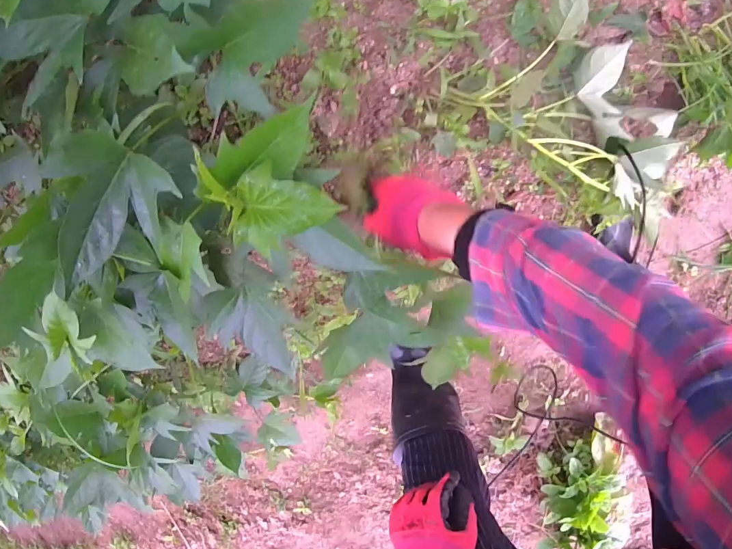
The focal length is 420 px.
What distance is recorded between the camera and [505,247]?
305 mm

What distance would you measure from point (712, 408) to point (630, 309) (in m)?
0.077

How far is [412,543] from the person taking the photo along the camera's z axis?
38.2 cm

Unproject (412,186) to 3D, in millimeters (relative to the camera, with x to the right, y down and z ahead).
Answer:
(44, -87, 410)

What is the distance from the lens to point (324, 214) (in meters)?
0.284

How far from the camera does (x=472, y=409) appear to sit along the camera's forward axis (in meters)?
0.888

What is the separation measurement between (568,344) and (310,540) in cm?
114.5

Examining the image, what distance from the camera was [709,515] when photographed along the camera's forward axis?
116mm

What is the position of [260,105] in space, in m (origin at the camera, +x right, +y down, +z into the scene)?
(-0.079, -0.116, 0.271)

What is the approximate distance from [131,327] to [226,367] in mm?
351

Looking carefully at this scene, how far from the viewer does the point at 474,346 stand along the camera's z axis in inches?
20.22

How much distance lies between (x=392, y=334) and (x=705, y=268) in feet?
2.581

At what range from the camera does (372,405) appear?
936mm

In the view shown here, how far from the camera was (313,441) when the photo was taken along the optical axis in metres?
0.996

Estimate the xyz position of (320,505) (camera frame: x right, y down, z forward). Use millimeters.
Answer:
(-158, 616, 1028)

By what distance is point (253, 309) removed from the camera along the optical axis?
1.338 ft
